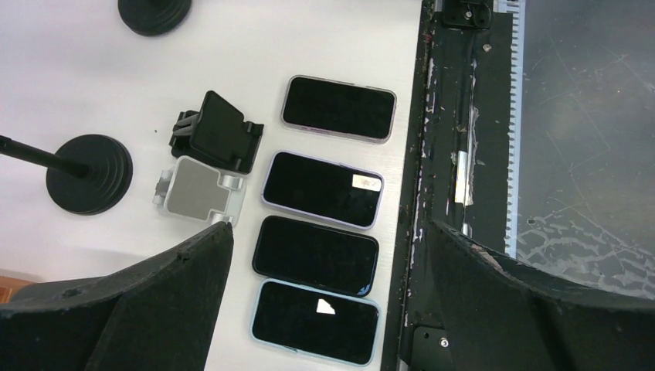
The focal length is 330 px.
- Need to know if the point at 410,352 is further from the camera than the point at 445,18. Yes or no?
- No
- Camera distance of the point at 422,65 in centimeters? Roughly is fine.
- Its depth is about 47 cm.
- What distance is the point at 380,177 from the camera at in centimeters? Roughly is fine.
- Depth: 43 cm.
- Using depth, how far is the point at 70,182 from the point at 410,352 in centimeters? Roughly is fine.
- Estimated: 49 cm.
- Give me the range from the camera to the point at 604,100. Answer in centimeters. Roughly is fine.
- The camera is 44 cm from the point at 604,100.
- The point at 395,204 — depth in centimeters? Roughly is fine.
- Roughly 43 cm.
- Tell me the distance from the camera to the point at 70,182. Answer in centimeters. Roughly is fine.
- It's roughly 44 cm from the lens.
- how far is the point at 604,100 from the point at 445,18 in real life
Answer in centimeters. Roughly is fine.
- My estimate is 24 cm.
